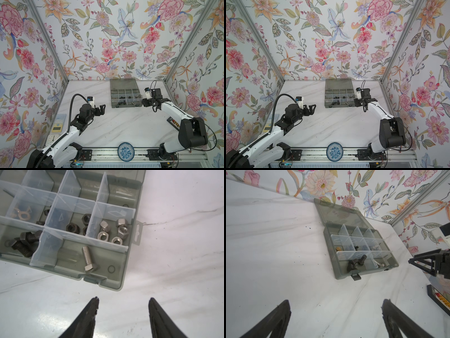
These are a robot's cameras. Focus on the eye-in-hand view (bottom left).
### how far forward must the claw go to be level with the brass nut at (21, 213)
13.2 cm in the pointing direction.

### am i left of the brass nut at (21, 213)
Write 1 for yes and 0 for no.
0

